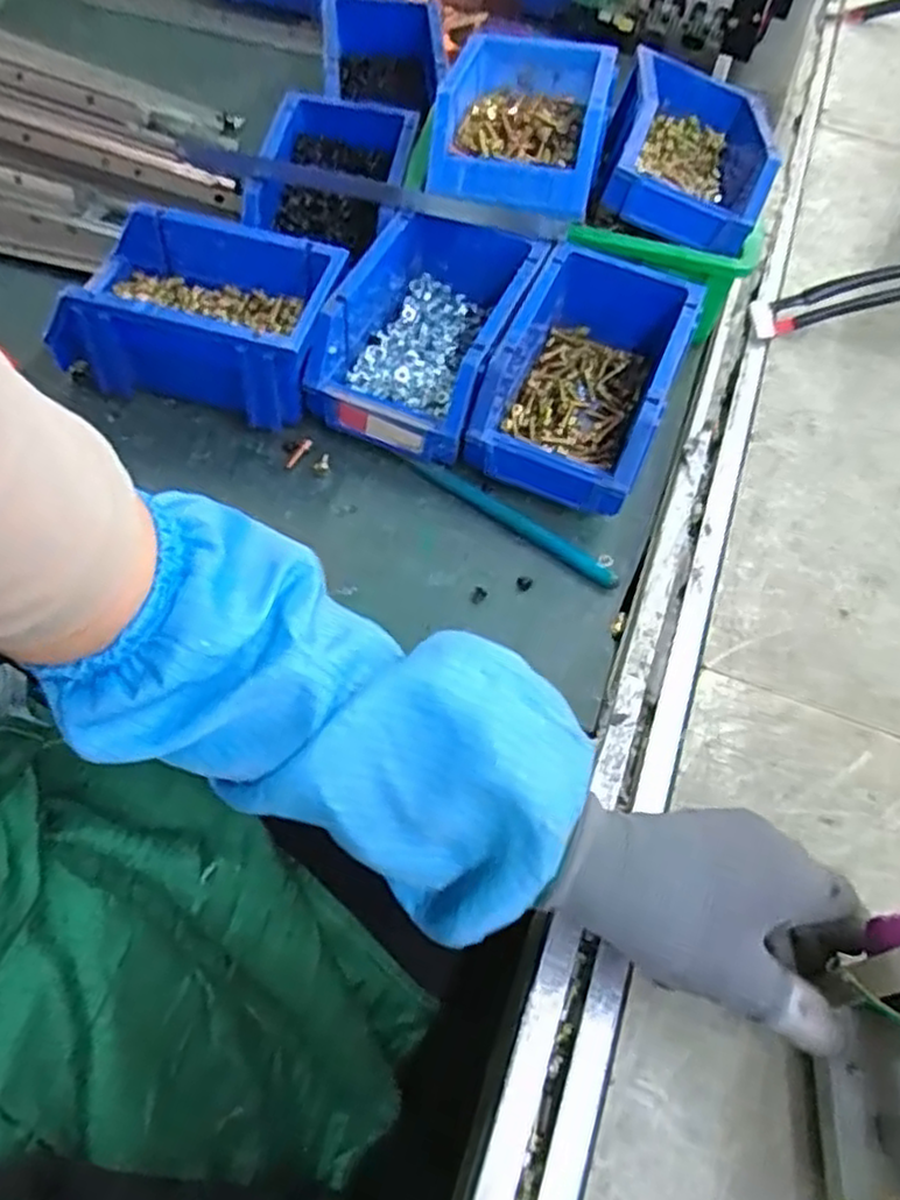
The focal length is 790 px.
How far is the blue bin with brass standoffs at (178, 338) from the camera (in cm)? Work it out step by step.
Edges: (61, 292), (307, 351)
Actual size ~ 15.6 cm
Size in the image = sqrt((307 - 61)**2 + (351 - 292)**2) = 253 px
Depth = focal length * actual size / size in the image = 790 * 15.6 / 253 = 48.7 cm
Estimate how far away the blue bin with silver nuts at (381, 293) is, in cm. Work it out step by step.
Edges: (463, 224), (366, 441)
Actual size ~ 15.1 cm
Size in the image = sqrt((463 - 366)**2 + (441 - 224)**2) = 238 px
Depth = focal length * actual size / size in the image = 790 * 15.1 / 238 = 50.1 cm
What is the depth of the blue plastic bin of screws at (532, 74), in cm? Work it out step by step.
Edges: (539, 37), (506, 207)
Actual size ~ 11.9 cm
Size in the image = sqrt((539 - 506)**2 + (207 - 37)**2) = 173 px
Depth = focal length * actual size / size in the image = 790 * 11.9 / 173 = 54.3 cm
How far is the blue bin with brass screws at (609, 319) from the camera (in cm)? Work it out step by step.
Edges: (625, 262), (534, 494)
Actual size ~ 15.5 cm
Size in the image = sqrt((625 - 534)**2 + (494 - 262)**2) = 249 px
Depth = focal length * actual size / size in the image = 790 * 15.5 / 249 = 49.2 cm
